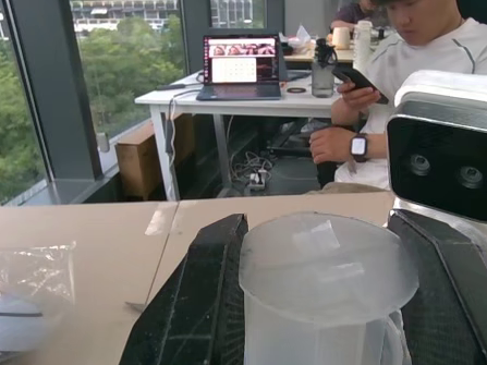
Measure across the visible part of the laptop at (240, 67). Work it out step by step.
Physical size ≈ 25.8 cm
Endpoints: (204, 67), (279, 67)
Size in the image = 279 − 204 = 75 px
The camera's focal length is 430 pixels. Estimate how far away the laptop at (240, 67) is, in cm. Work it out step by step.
Depth = focal length × physical size ÷ size in the image = 430 × 25.8 ÷ 75 = 147.9 cm
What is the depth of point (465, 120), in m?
0.128
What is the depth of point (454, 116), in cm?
13.1
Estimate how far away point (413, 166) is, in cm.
14.6
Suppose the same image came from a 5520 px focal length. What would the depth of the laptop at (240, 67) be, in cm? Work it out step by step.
Depth = focal length × physical size ÷ size in the image = 5520 × 25.8 ÷ 75 = 1898.9 cm
